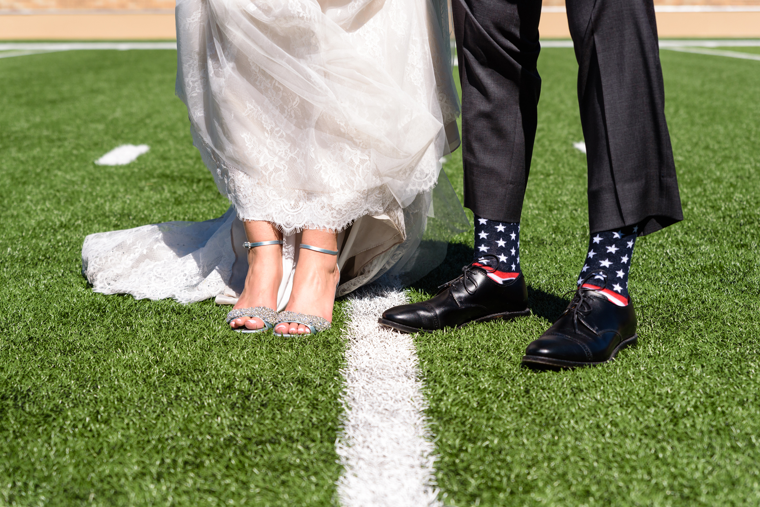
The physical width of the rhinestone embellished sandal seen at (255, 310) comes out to 0.08 meters.
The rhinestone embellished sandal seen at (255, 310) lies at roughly 1.34 meters from the camera.
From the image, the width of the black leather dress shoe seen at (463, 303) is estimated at 0.09 meters.
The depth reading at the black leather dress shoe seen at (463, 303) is 1.32 meters.
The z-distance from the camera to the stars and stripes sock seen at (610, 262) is 1.24 meters.
